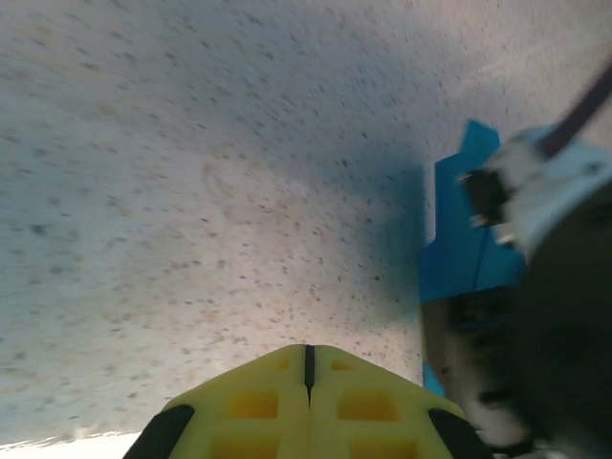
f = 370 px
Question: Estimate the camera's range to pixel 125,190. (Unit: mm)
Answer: 154 mm.

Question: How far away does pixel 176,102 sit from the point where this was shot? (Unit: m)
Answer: 0.168 m.

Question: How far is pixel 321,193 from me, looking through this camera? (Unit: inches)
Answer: 8.4 in.

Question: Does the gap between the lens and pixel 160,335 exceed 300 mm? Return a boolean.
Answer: False

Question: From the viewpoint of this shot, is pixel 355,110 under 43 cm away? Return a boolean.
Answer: True

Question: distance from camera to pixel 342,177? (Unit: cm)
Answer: 22.4 cm.

